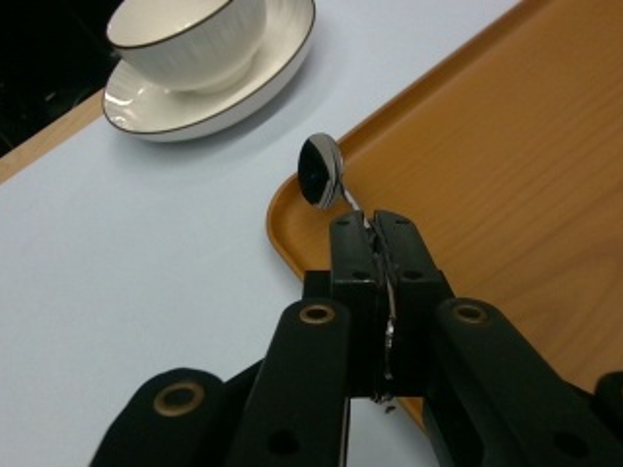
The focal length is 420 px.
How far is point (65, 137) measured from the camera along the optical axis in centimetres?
43.6

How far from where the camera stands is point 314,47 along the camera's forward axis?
33.7 centimetres

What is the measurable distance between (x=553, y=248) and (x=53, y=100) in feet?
7.446

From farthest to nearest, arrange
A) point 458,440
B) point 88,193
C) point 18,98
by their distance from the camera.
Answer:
point 18,98, point 88,193, point 458,440

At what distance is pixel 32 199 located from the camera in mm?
355

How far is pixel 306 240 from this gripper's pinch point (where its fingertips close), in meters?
0.118

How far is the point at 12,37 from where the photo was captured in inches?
65.61

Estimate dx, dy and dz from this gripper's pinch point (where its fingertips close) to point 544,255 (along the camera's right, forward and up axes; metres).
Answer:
(0.088, 0.067, -0.002)

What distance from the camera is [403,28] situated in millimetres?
311

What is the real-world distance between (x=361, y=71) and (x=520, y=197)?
156 millimetres

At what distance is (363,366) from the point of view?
84 mm

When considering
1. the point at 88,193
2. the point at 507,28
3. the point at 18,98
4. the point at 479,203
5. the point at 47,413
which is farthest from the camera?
the point at 18,98

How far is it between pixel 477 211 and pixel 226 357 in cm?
14.3

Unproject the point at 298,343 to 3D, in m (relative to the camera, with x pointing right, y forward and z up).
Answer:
(-0.002, 0.067, -0.017)

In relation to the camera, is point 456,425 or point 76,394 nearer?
point 456,425

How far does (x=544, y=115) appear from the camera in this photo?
0.221 metres

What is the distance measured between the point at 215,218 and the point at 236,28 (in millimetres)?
127

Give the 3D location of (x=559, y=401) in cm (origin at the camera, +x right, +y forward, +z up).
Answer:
(3.2, 5.2, -2.2)

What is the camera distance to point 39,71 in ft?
5.934

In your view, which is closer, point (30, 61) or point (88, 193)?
point (88, 193)

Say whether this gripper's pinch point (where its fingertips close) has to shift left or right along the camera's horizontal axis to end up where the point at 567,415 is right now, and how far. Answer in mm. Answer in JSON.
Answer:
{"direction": "right", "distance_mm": 17}

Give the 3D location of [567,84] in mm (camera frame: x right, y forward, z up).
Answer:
(142, 227, 83)

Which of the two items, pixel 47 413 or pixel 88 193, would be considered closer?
pixel 47 413

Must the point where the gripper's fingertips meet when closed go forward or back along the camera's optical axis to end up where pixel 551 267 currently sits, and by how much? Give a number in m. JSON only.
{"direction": "forward", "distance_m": 0.063}

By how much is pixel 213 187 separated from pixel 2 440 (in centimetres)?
18.1

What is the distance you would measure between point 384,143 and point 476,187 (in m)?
0.063

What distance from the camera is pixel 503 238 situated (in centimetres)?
19.2
